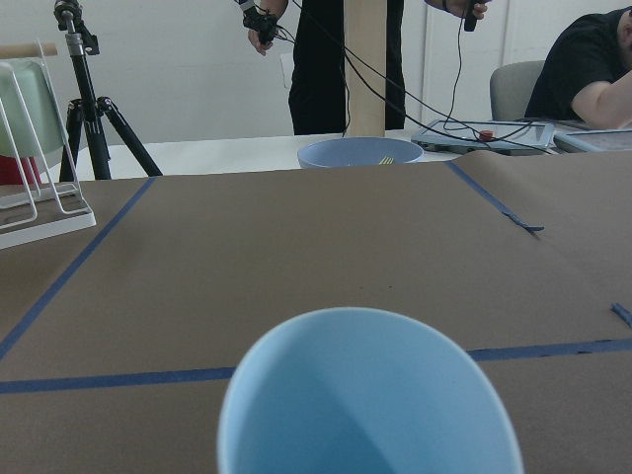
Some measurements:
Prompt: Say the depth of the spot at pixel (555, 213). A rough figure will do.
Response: 451 millimeters.

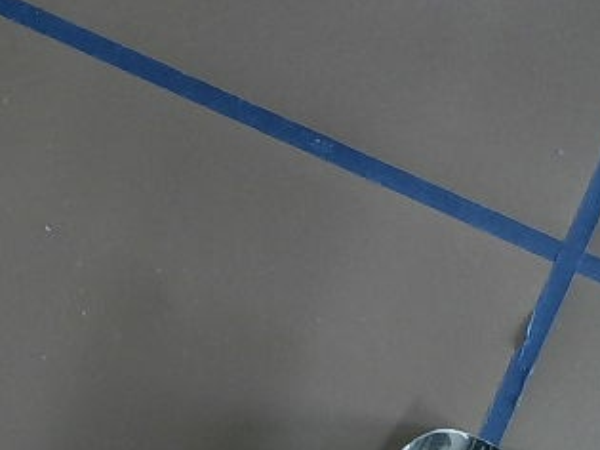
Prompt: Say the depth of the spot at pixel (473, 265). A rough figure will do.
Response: 387 millimeters.

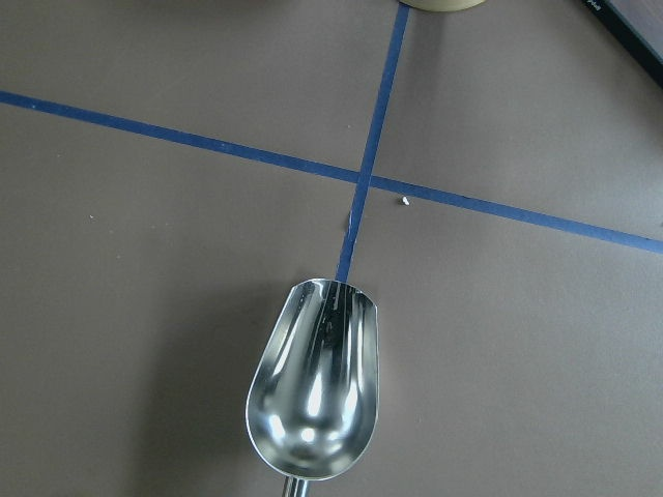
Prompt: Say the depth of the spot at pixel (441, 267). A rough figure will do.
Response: 405 millimeters.

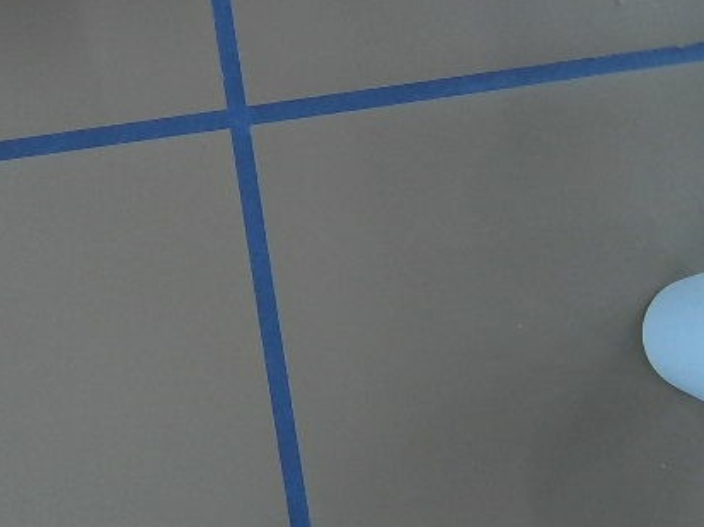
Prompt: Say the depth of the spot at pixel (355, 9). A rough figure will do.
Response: 405 millimeters.

